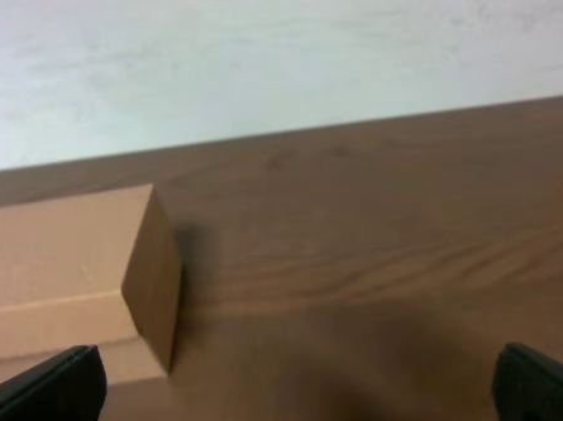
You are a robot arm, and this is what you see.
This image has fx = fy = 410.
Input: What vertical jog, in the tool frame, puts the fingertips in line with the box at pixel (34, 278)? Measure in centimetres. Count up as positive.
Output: -7.7
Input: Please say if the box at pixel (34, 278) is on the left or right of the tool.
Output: left
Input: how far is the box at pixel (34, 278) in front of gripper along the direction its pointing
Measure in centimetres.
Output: 16.4
